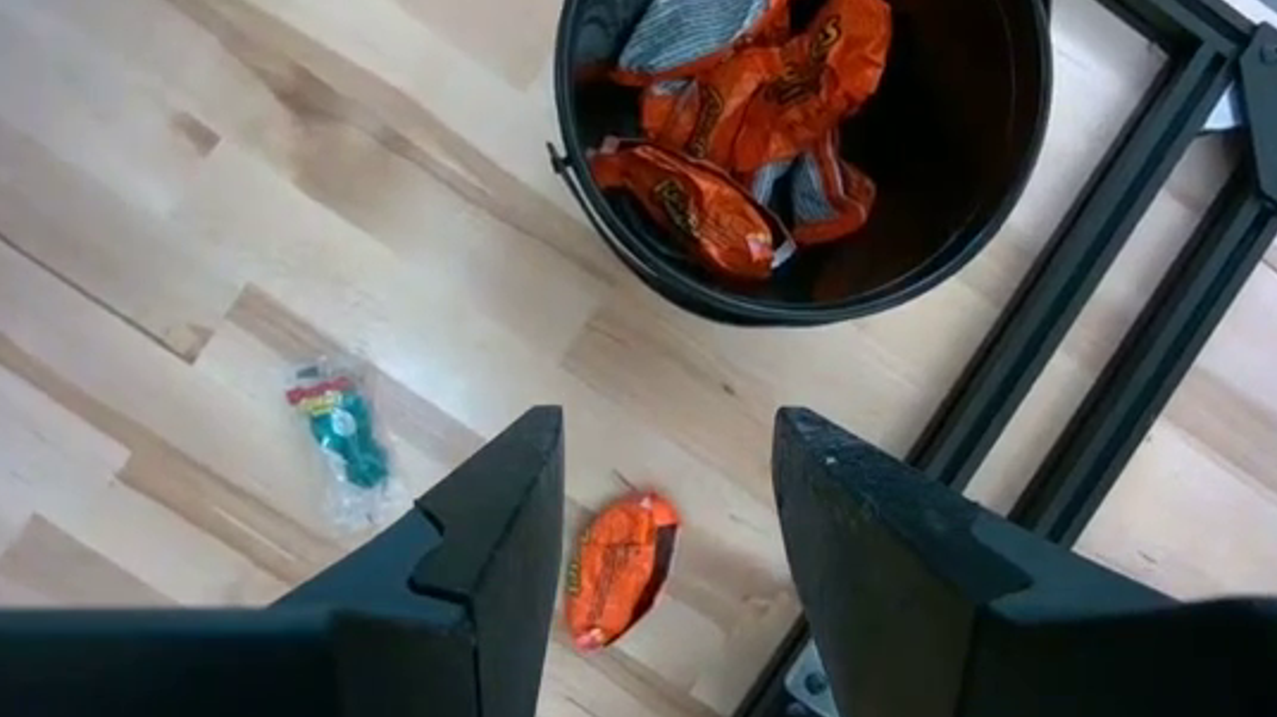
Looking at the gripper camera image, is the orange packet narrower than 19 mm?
no
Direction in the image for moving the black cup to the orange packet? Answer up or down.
down
